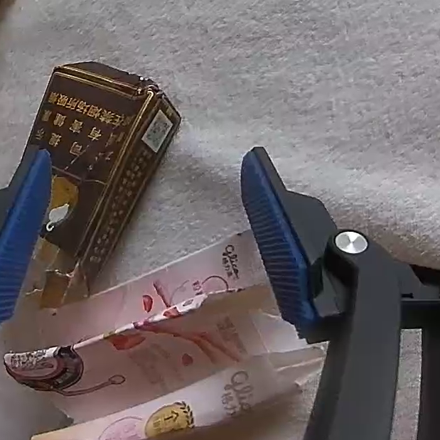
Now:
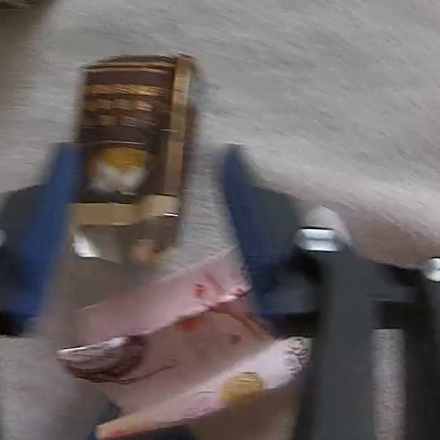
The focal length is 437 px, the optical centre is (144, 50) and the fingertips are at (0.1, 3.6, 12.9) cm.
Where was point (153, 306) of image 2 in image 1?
[92, 317]
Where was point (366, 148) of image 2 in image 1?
[342, 132]
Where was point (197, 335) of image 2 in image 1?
[137, 352]
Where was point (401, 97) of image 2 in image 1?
[384, 66]
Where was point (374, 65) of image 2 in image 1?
[348, 31]
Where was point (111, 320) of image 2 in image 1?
[57, 329]
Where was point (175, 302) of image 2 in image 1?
[120, 314]
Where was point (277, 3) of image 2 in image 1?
out of view
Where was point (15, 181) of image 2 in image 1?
out of view
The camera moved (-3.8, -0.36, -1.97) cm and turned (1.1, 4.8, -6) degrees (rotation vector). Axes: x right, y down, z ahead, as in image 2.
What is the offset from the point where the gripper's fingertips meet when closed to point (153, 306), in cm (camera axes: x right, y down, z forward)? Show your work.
Same point in image 1: (92, 317)
Lens distortion: too large to triangulate
Estimated depth ~ 13.4 cm
Right of the camera ~ 0.3 cm
Down from the camera ~ 8.9 cm
From the fingertips = (right, down, depth) - fingertips = (0.3, 8.9, 13.4) - (0.1, 3.6, 12.9) = (0.2, 5.3, 0.5) cm
Between the fingers? no
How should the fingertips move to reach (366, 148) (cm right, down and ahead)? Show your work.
Same point in image 1: (342, 132)
Lens distortion: too large to triangulate
Estimated depth ~ 15.5 cm
Right of the camera ~ 8.8 cm
Down from the camera ~ 3.9 cm
From the fingertips = (right, down, depth) - fingertips = (8.8, 3.9, 15.5) - (0.1, 3.6, 12.9) = (8.7, 0.3, 2.6) cm
Between the fingers? no
